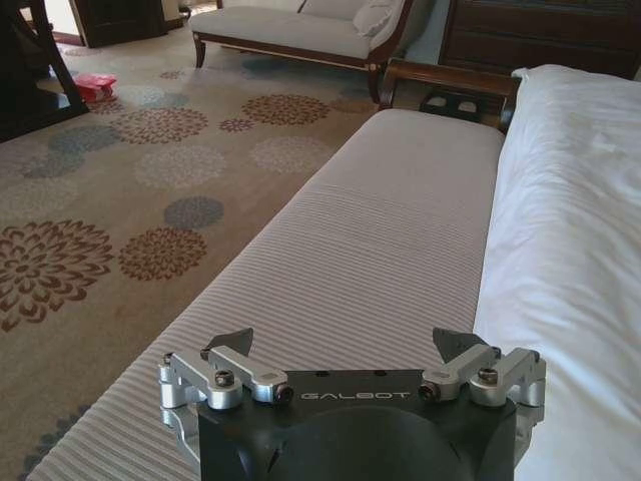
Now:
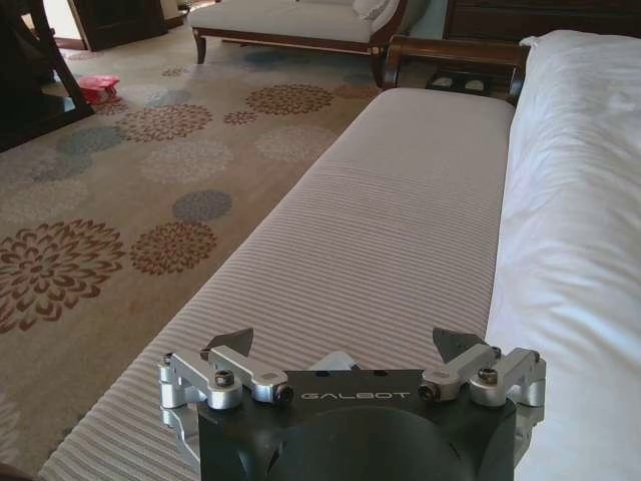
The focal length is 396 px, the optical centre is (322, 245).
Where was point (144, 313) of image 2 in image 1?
[130, 318]
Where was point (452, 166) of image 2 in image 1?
[442, 192]
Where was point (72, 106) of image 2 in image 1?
[67, 103]
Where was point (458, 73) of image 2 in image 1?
[452, 94]
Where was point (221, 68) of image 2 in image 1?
[219, 74]
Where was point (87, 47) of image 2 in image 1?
[85, 43]
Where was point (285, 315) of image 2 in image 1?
[275, 334]
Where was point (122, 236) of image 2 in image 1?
[112, 240]
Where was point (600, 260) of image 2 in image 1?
[575, 301]
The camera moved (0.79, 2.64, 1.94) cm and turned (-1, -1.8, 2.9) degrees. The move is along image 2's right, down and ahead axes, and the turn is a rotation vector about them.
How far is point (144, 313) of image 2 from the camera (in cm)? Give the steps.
Match in image 1: (130, 318)
Lens distortion: small
Corrected for the turn = (130, 318) rotated by (1, 1.8, -2.9) degrees = (149, 319)
Shift in y = 319 - 313 = 6 px, too small to triangulate
Depth ~ 120.7 cm
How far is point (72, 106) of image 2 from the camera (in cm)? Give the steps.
Match in image 1: (67, 103)
Lens distortion: small
Corrected for the turn = (67, 103) rotated by (1, 1.8, -2.9) degrees = (76, 111)
Shift in y = 111 - 106 = 5 px, too small to triangulate
Depth ~ 237.0 cm
